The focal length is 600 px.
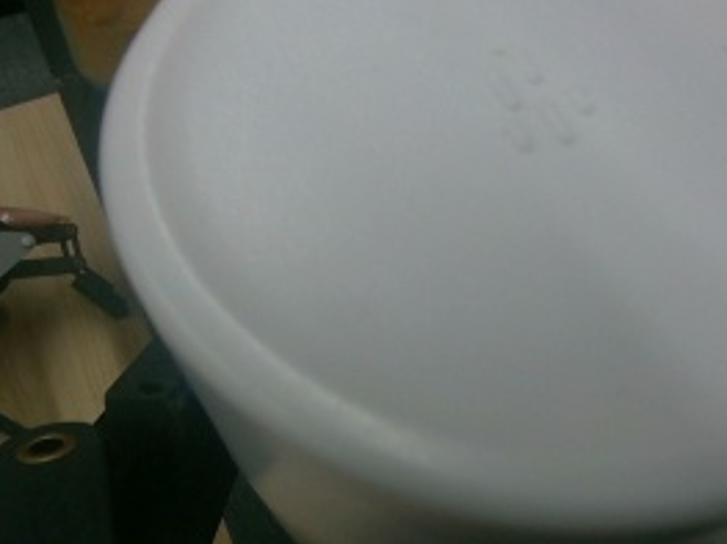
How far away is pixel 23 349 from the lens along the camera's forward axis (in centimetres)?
42.6

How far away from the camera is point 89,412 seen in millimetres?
398

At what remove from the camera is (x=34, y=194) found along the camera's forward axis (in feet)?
1.634

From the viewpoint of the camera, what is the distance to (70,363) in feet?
1.378

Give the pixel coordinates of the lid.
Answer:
(545,230)

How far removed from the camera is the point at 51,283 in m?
0.458
